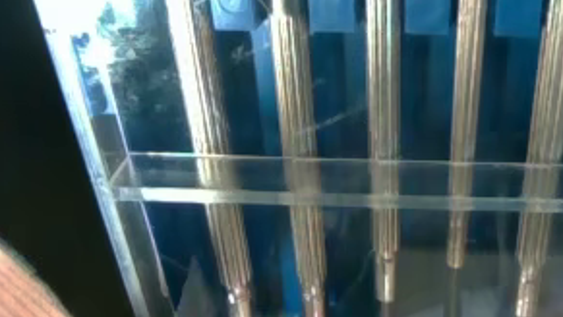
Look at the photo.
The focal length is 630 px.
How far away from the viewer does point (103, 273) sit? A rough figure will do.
209 mm
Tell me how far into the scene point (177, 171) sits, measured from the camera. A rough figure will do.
67 mm
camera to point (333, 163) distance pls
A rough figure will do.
65 mm
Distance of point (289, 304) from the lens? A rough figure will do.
75 mm
